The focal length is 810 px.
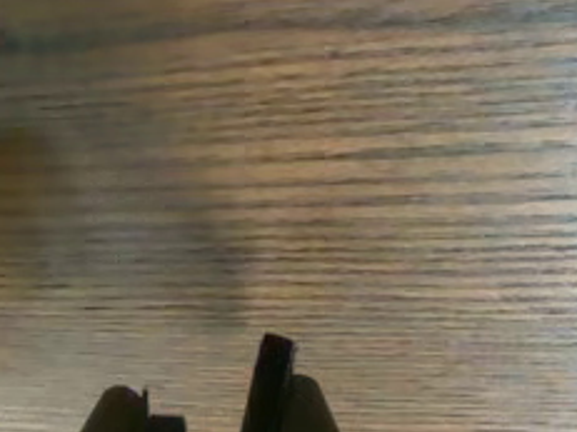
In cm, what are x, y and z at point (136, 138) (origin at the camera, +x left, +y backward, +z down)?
(1.9, -9.7, -0.9)

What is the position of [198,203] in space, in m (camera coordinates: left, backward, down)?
(0.011, -0.101, -0.002)

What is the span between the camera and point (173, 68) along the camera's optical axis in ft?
0.30

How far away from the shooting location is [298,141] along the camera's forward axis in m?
0.10

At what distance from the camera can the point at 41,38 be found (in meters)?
0.09

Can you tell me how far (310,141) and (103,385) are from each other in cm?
5.3

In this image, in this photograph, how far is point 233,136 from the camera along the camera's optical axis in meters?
0.10

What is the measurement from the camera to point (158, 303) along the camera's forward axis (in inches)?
4.38

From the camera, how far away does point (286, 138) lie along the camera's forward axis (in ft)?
0.31

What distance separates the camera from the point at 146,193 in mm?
101

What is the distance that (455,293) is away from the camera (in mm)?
106

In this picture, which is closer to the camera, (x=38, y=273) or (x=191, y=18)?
(x=191, y=18)

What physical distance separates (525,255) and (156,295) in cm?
4.7

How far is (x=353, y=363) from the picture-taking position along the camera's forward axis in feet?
0.37

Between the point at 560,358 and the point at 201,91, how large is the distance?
0.06 metres

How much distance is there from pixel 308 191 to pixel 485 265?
0.076 feet

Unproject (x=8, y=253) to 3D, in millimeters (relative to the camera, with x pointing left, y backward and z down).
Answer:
(39, -109, 5)

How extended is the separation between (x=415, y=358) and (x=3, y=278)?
2.24 inches
